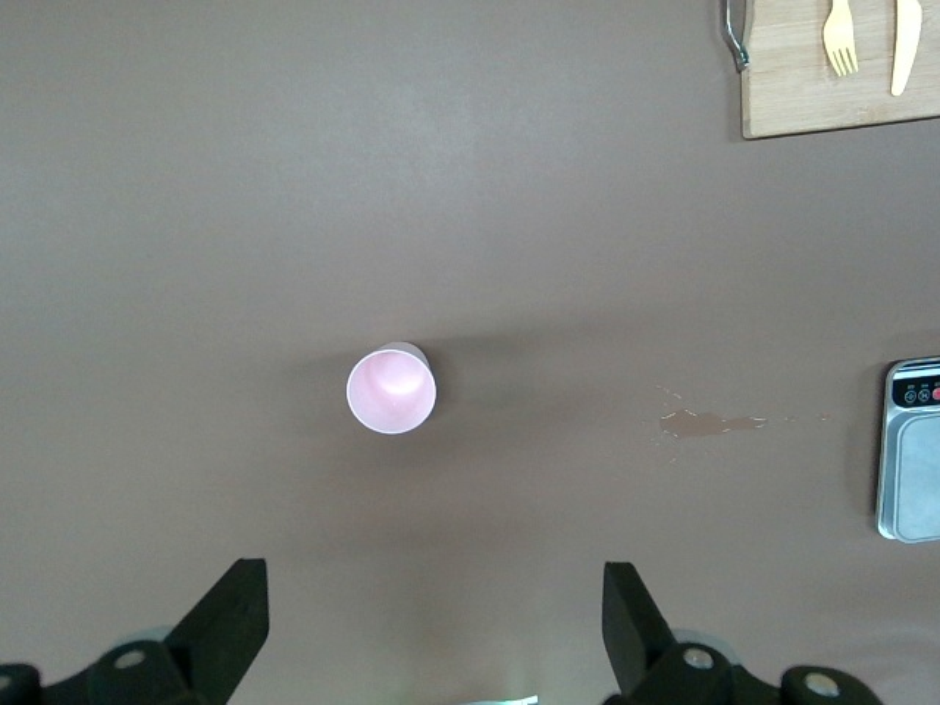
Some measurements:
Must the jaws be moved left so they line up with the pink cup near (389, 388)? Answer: yes
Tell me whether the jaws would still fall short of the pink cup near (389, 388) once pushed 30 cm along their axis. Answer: yes
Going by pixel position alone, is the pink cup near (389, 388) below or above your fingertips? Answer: above
